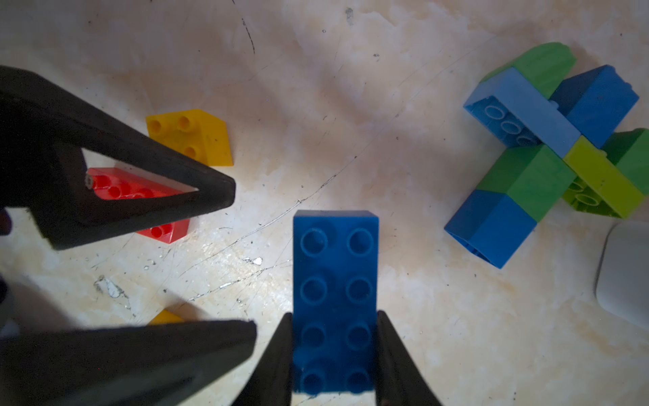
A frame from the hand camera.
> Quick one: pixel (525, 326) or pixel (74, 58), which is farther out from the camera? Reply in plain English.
Pixel (525, 326) is farther.
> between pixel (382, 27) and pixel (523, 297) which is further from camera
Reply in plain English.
The more distant is pixel (523, 297).
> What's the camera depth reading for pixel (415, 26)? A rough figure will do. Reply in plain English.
The camera is 16 centimeters from pixel (415, 26).
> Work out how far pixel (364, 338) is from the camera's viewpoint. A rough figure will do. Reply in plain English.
I'd estimate 8 centimeters.
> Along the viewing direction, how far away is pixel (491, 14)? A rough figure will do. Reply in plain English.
16 centimeters from the camera.
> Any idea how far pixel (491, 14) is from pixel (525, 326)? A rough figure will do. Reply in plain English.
Best guess: 23 centimeters.
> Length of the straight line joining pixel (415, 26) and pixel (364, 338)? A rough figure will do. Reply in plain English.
It comes to 18 centimeters.
